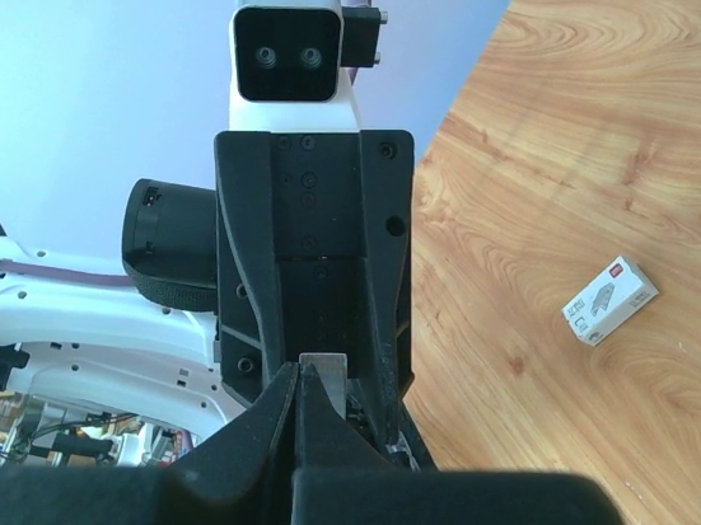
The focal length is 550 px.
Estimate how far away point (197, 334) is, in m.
0.352
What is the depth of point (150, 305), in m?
0.355
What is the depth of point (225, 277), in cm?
21.5
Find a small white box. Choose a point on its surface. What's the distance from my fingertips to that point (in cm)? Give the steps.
Where the fingertips would meet: pixel (299, 374), depth ≈ 14.9 cm
Small white box: pixel (621, 291), depth ≈ 34.8 cm
Ahead = object depth - fingertip depth = 34.8 - 14.9 = 19.9 cm
Right of the fingertips ≈ 19.8 cm
Down from the fingertips ≈ -2.6 cm
Distance = √(ahead² + right² + down²) = √(19.9² + 19.8² + (-2.6)²) = 28.2 cm
